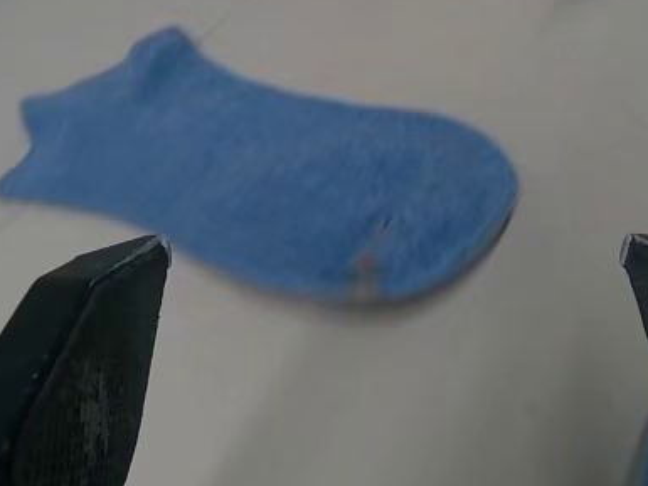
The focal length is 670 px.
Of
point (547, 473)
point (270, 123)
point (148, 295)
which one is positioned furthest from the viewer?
point (270, 123)

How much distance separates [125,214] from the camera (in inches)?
9.37

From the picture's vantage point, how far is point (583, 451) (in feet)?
0.468

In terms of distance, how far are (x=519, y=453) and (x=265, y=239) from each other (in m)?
0.097

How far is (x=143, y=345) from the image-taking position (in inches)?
3.60

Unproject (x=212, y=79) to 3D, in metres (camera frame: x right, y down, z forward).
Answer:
(-0.046, -0.068, 0.276)

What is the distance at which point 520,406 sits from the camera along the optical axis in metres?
0.152

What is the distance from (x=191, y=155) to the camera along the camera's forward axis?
0.248m

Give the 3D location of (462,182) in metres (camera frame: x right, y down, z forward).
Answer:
(0.040, -0.018, 0.193)

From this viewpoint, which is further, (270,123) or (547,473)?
(270,123)

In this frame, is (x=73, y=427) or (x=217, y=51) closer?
(x=73, y=427)

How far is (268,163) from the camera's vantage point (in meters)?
0.230

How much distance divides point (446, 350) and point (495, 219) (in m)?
0.040

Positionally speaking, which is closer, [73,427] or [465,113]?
[73,427]

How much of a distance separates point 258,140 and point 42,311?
176mm

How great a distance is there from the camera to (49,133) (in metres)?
0.279

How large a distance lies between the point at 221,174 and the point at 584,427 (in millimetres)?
144

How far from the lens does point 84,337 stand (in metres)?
0.070

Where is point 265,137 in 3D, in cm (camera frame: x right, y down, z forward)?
(-2.1, -3.9, 24.1)

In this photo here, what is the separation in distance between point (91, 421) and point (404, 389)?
0.343 ft

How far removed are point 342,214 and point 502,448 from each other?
8.3 centimetres

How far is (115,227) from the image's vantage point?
23.7cm

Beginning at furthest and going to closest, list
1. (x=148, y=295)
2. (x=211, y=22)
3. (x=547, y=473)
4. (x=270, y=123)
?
(x=211, y=22), (x=270, y=123), (x=547, y=473), (x=148, y=295)
